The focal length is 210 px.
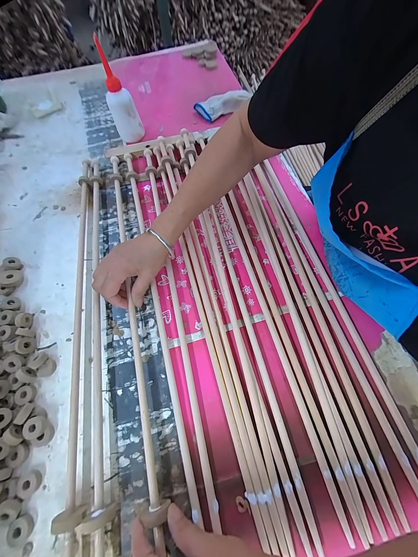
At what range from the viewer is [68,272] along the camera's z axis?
40.0cm

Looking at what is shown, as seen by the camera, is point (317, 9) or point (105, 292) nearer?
point (317, 9)

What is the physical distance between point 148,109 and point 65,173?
29.3 cm

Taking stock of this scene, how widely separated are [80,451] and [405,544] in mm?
365

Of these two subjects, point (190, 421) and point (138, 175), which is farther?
point (138, 175)

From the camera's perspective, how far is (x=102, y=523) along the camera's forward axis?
24.2 centimetres

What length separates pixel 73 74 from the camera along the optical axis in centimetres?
63.4

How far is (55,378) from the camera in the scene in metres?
0.331

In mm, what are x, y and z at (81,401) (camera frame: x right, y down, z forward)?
(-187, 181, 316)

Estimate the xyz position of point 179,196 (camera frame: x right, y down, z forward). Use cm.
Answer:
(-4.6, -12.9, 33.2)

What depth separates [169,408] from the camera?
30.8 centimetres

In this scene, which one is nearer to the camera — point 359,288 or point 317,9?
point 317,9

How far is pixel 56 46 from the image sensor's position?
97.1cm

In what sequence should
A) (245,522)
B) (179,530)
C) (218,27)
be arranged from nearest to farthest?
(179,530), (245,522), (218,27)

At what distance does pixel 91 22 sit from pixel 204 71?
1.080m

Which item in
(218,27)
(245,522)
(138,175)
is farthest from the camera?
(218,27)

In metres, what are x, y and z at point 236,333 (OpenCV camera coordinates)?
(0.045, 0.089, 0.344)

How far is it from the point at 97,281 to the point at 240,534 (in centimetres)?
36.2

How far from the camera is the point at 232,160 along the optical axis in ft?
1.072

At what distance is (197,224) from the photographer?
42.6 centimetres

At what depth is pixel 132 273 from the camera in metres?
0.320

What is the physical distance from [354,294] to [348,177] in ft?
0.507

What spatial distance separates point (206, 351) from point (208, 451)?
0.126 meters
